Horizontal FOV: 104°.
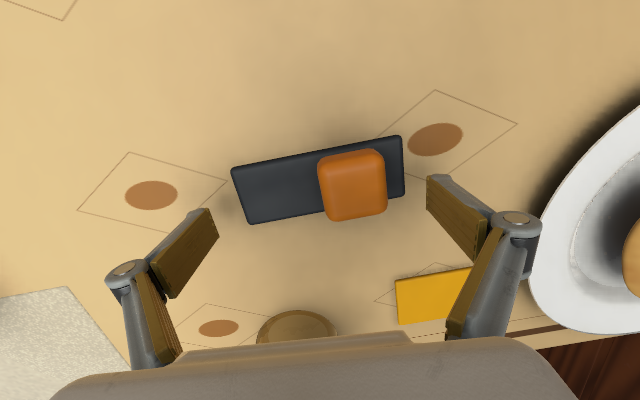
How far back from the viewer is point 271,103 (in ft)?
0.568

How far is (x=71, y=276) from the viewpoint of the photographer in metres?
0.223

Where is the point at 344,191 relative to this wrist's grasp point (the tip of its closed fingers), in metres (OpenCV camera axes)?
(0.018, -0.011, -0.006)

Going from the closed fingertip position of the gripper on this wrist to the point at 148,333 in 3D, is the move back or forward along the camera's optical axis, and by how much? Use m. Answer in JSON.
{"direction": "back", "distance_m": 0.090}

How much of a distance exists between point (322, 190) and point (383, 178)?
0.041 m

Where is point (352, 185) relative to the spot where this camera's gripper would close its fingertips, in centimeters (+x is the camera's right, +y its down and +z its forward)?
(2.3, -1.4, -0.8)

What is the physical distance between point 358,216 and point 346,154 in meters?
0.043

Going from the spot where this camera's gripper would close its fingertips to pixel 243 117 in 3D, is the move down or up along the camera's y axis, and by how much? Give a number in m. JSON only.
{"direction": "up", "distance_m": 0.062}

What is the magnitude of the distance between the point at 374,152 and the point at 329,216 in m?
0.052

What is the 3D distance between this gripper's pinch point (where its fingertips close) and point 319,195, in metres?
0.026

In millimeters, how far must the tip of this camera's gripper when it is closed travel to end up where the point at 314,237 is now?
53

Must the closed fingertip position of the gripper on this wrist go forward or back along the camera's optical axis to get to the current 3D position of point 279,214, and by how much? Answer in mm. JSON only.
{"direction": "forward", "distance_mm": 30}

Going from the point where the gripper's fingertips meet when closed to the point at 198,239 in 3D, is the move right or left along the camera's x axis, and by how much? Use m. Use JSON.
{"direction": "left", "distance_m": 0.072}

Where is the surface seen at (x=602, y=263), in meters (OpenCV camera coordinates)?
(0.265, 0.060, 0.238)

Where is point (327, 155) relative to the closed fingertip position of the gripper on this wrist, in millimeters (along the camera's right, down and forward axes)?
(8, -37, 12)

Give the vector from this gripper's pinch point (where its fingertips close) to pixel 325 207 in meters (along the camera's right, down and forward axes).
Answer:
(0.006, 0.000, 0.003)

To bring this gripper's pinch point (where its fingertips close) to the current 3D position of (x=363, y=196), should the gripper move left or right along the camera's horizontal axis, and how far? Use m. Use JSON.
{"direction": "right", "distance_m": 0.031}

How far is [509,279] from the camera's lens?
0.283 ft

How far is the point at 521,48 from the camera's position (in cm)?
16.6

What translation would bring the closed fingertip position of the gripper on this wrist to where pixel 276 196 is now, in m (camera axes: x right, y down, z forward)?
(-0.031, -0.008, 0.023)
